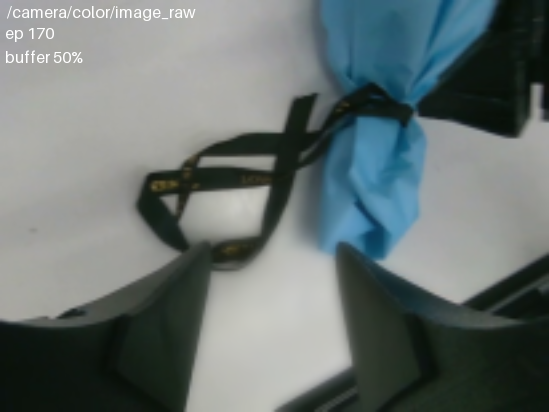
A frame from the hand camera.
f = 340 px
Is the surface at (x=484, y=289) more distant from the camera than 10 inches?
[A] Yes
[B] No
A
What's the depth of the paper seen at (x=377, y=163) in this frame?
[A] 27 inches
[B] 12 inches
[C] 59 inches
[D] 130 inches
B
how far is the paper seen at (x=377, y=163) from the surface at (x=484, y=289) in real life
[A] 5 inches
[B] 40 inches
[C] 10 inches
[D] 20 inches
C
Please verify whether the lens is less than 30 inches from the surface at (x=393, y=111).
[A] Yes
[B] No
A
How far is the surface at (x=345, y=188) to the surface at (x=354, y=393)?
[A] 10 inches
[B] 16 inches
A
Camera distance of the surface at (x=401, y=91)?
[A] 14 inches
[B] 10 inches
A
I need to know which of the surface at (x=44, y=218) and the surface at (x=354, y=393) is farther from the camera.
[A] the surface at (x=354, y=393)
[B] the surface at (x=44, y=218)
A
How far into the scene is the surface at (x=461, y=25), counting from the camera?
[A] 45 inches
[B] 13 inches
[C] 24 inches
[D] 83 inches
B
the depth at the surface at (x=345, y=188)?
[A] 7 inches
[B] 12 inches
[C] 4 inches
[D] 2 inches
B
